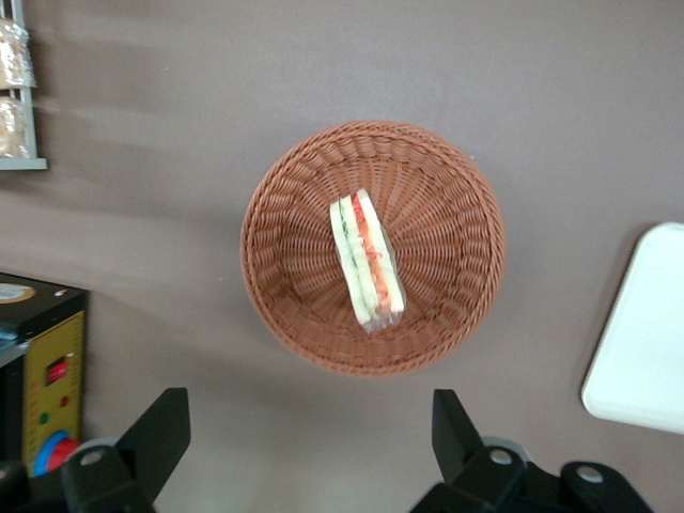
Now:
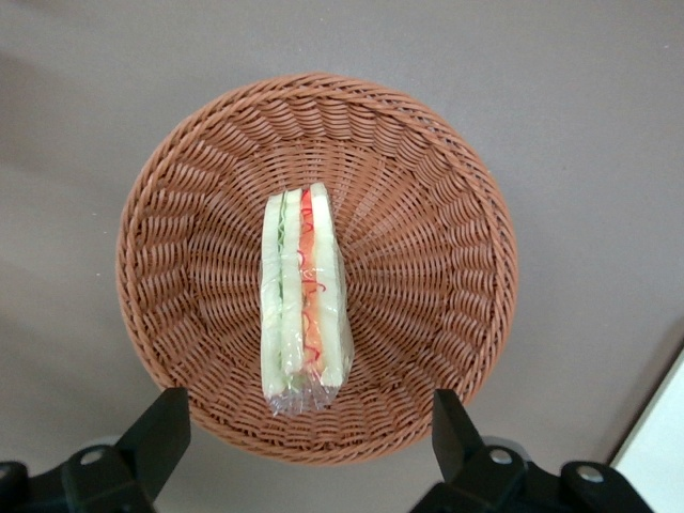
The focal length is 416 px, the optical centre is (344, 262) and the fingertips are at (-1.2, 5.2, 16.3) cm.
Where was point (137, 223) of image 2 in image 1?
[251, 238]
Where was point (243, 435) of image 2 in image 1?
[341, 365]
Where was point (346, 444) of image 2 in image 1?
[410, 358]
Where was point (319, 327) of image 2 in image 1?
[384, 278]
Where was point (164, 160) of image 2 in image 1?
[263, 195]
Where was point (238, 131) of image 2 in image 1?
[304, 167]
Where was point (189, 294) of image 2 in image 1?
[286, 279]
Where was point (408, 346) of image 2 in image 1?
[440, 287]
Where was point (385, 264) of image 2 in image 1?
[414, 233]
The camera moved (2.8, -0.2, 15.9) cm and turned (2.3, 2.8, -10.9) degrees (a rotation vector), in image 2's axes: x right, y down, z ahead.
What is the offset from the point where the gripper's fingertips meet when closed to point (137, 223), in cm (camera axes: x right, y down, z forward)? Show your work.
Match in image 1: (251, 238)
Lens distortion: small
With the camera's turn undone = (251, 238) rotated by (-2.3, -2.8, 10.9) degrees = (234, 235)
Parallax in x = 234 - 137 = 97 px
Pixels from centre = 234 - 344 = -110 px
Depth = (focal length * move right - pixels from centre * move ahead) / parallax = (416 * 2.8 - (-110) * 15.9) / 97 = (1164.8 - (-1749)) / 97 = 2913.8 / 97 = 30.0 cm
Right of the camera: about -15.1 cm
Down from the camera: about -2.8 cm
Offset = (right, down, depth) - fingertips = (-15.1, -2.8, 30.0) - (-1.2, 5.2, 16.3) = (-13.9, -8.0, 13.7) cm
Is that point where the fingertips would close? no
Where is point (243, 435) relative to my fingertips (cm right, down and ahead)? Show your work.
Match in image 1: (341, 365)
Lens distortion: small
With the camera's turn undone = (341, 365) rotated by (-2.3, -2.8, 10.9) degrees = (299, 379)
Parallax in x = 299 - 243 = 56 px
Pixels from centre = 299 - 344 = -45 px
Depth = (focal length * move right - pixels from centre * move ahead) / parallax = (416 * 2.8 - (-45) * 15.9) / 56 = (1164.8 - (-715.5)) / 56 = 1880.3 / 56 = 33.6 cm
Right of the camera: about -8.3 cm
Down from the camera: about 14.1 cm
Offset = (right, down, depth) - fingertips = (-8.3, 14.1, 33.6) - (-1.2, 5.2, 16.3) = (-7.1, 8.9, 17.3) cm
Is that point where the fingertips would close? no
